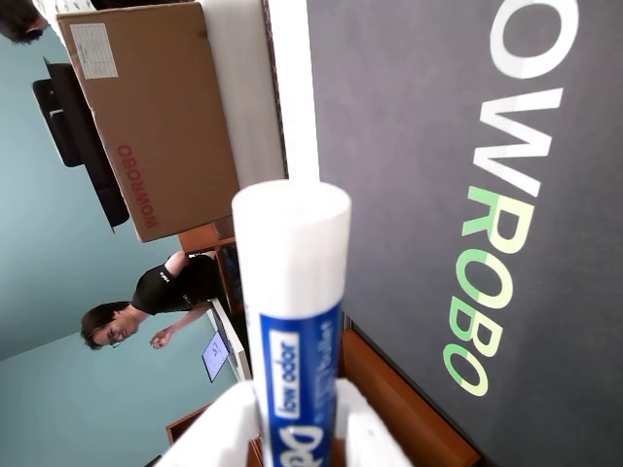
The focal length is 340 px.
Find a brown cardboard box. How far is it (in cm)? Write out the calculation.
Position in the image: (141, 60)
Endpoints: (99, 130), (218, 93)
Size in pixels = sqrt((218 - 99)^2 + (130 - 93)^2) = 125 px
True size: about 18.5 cm
Depth = focal length * true size / size in pixels = 340 * 18.5 / 125 = 50.3 cm
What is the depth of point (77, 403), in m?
1.728
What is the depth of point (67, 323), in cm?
219.8
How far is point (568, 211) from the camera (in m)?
0.152
